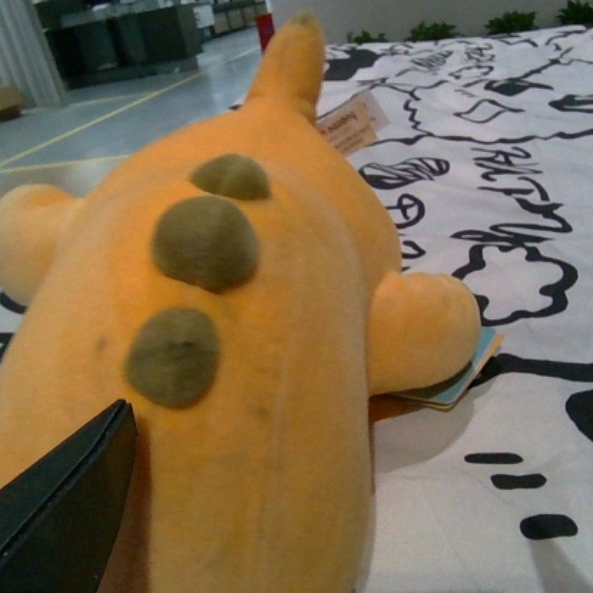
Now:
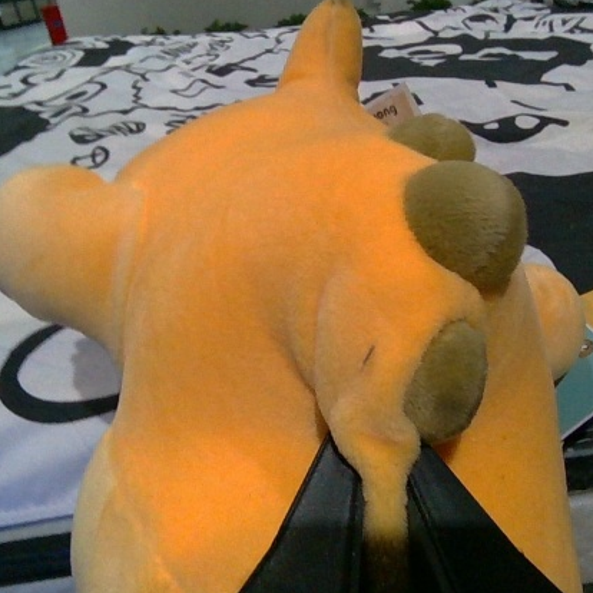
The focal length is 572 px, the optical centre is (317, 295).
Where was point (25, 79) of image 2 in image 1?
hidden
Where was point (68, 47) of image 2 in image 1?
hidden
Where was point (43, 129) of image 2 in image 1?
hidden
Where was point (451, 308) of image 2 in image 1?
moved
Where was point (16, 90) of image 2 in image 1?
hidden
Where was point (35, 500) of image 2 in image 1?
out of view
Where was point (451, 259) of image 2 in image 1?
moved
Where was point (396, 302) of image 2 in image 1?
moved
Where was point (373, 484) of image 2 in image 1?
moved
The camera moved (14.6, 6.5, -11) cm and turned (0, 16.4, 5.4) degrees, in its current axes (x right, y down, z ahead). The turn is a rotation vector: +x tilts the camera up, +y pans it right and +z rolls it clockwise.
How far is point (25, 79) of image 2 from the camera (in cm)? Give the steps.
In image 1: hidden, so can't triangulate
Estimated depth ≈ 95.4 cm
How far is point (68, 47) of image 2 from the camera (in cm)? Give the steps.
In image 1: hidden, so can't triangulate
Estimated depth ≈ 124.3 cm
